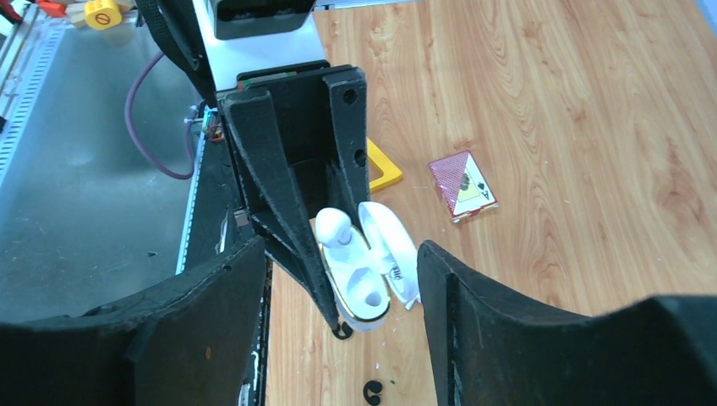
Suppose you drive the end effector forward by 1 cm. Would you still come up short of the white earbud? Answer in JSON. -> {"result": true}
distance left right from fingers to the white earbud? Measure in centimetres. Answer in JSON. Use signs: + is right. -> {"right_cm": -0.5}
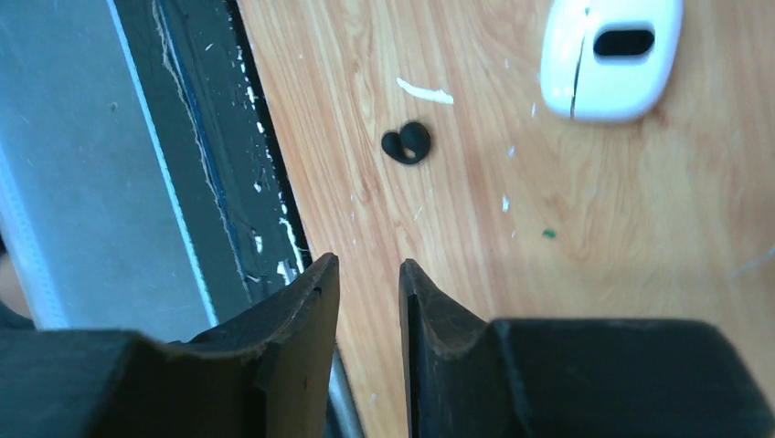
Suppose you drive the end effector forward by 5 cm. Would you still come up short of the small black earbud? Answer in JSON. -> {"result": true}
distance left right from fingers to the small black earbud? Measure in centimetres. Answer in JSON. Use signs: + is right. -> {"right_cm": 1.8}
